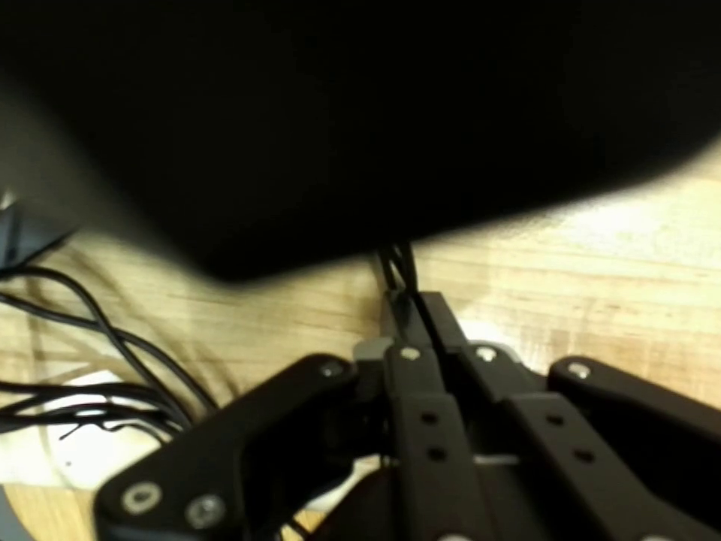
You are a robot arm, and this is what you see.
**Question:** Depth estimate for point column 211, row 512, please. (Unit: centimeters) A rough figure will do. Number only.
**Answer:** 8

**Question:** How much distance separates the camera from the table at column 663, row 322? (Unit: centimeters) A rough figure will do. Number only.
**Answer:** 19

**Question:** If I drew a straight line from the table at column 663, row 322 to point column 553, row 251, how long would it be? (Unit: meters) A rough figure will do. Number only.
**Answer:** 0.05

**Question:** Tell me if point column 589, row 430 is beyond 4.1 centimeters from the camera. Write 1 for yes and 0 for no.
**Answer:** 1

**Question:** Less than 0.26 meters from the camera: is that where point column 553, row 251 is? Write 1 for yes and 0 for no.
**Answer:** 1

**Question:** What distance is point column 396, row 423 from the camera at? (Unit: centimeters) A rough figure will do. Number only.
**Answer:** 10

